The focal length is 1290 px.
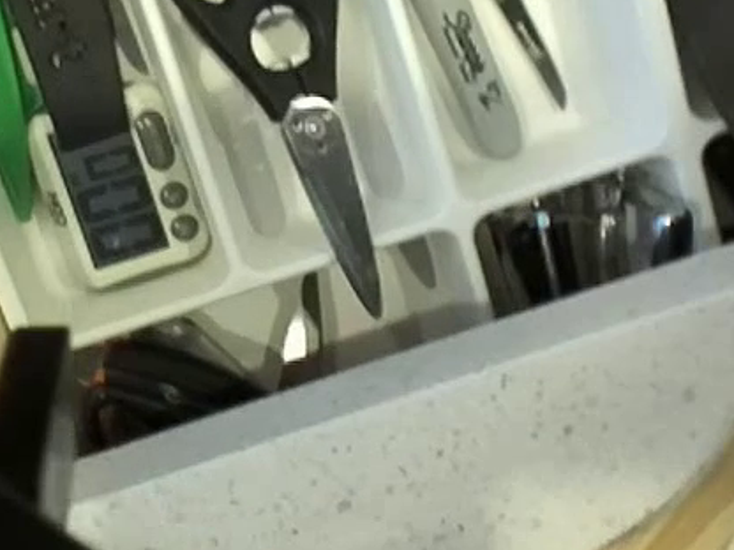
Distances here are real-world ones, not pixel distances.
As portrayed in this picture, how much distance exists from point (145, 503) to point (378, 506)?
0.079 metres

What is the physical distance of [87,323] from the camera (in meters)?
0.540

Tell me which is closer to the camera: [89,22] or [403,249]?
[89,22]

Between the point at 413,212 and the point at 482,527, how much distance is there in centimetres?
14.2

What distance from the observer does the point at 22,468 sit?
0.123 m

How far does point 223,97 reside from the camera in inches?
20.98

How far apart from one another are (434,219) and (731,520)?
160 mm

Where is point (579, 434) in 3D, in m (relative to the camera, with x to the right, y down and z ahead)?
(0.069, 0.053, 0.451)

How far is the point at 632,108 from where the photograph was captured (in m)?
0.559

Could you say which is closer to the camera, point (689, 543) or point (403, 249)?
point (689, 543)

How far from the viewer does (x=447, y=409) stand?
1.446 ft

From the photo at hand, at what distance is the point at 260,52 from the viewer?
1.707ft

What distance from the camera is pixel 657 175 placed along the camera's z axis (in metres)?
0.557

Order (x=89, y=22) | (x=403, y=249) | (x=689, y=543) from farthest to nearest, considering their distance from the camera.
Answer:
(x=403, y=249) → (x=89, y=22) → (x=689, y=543)

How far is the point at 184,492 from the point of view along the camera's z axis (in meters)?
0.433

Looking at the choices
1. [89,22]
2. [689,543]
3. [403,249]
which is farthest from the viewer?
[403,249]

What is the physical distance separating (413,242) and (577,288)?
0.071 m

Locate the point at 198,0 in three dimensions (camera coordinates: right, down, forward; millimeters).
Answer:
(-66, -108, 503)

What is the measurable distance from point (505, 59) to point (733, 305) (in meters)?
0.167

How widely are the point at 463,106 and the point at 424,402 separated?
0.167 meters

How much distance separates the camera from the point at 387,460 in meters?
0.442

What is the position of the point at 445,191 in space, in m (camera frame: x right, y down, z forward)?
(0.031, -0.034, 0.539)
